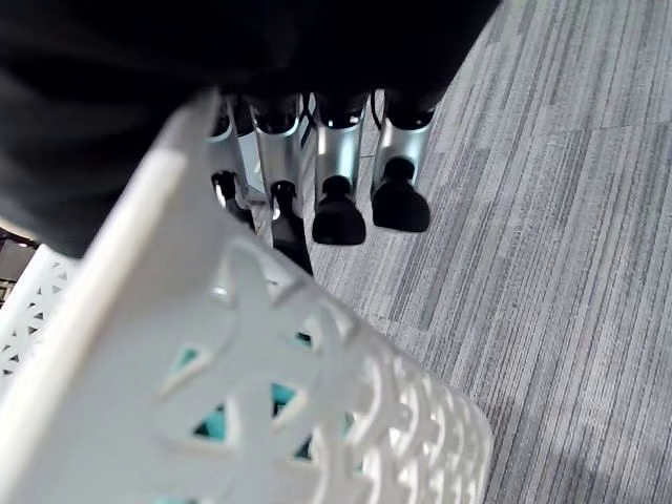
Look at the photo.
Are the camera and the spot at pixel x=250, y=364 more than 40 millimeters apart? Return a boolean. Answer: True
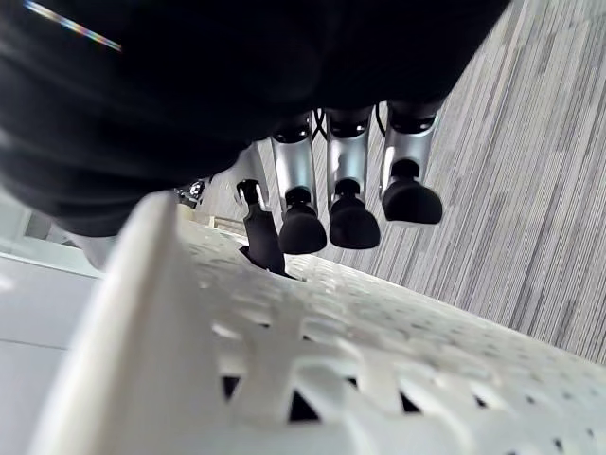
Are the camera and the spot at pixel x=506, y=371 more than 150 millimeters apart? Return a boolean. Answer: False
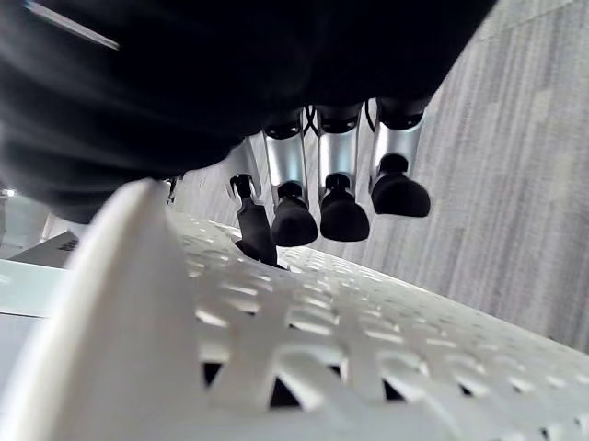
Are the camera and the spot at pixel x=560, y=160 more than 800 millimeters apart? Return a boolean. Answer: False
